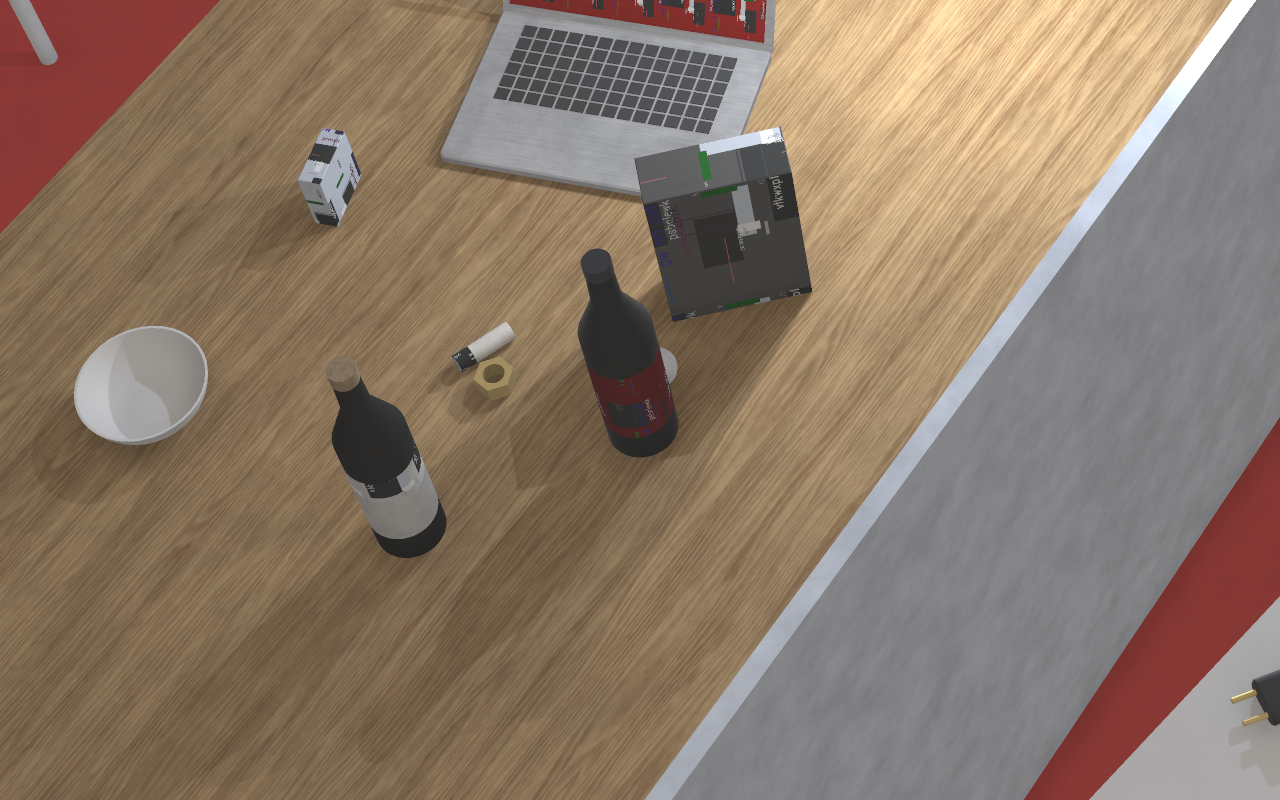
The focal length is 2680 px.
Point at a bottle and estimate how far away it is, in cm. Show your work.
Position in the image: (625, 363)
Edges: (586, 362), (657, 343)
Apparent size = √((657 − 586)² + (362 − 343)²) = 73 px
Actual size ≈ 7.3 cm
Distance from the camera = focal length × actual size ÷ apparent size = 2680 × 7.3 ÷ 73 = 268.0 cm
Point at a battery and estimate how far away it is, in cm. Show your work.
Position in the image: (483, 347)
Edges: (456, 364), (511, 329)
Apparent size = √((511 − 456)² + (364 − 329)²) = 65 px
Actual size ≈ 7.1 cm
Distance from the camera = focal length × actual size ÷ apparent size = 2680 × 7.1 ÷ 65 = 292.7 cm
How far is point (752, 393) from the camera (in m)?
2.831
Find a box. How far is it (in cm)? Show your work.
Position in the image: (724, 223)
Edges: (652, 240), (797, 208)
Apparent size = √((797 − 652)² + (240 − 208)²) = 148 px
Actual size ≈ 15.4 cm
Distance from the camera = focal length × actual size ÷ apparent size = 2680 × 15.4 ÷ 148 = 278.9 cm
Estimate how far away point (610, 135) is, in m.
3.035
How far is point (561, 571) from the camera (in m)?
2.749
